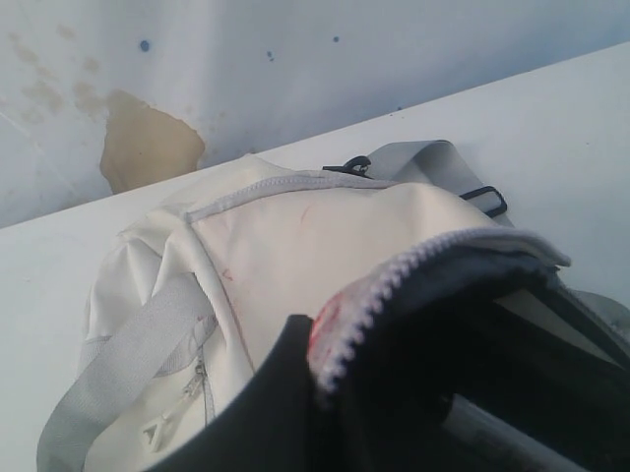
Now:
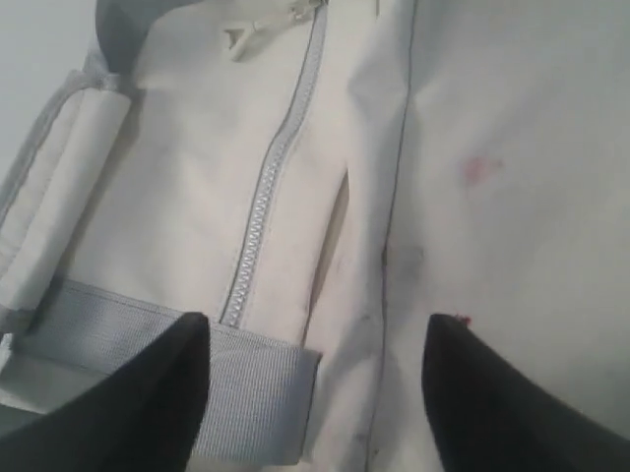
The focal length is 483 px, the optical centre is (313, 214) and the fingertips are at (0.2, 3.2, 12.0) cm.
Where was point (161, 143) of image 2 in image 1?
out of view
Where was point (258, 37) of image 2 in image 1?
[169, 424]
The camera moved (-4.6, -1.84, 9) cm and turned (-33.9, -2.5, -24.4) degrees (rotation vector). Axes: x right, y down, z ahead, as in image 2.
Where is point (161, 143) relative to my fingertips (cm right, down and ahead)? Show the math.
Same point in image 1: out of view, so can't triangulate
Depth ≈ 23.9 cm
Right of the camera = (x - centre x) * depth / focal length = (161 - 313) * 23.9 / 483 = -7.5 cm
Down from the camera = (y - centre y) * depth / focal length = (143 - 214) * 23.9 / 483 = -3.5 cm
Offset = (right, down, depth) - fingertips = (-7.5, -3.5, 23.9) - (0.2, 3.2, 12.0) = (-7.7, -6.7, 11.9) cm
Between the fingers? no
